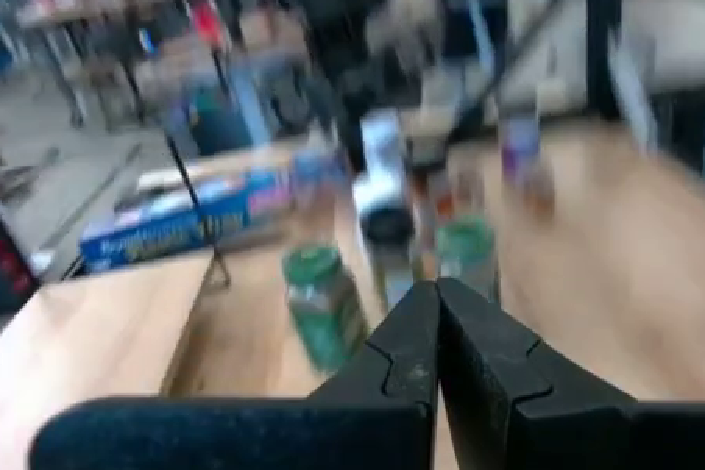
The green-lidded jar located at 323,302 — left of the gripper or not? yes
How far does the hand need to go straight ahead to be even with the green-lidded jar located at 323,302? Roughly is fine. The green-lidded jar located at 323,302 is 0.23 metres ahead.
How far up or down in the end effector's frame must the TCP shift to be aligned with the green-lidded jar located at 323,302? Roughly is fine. It's 0.13 metres down in the gripper's frame.
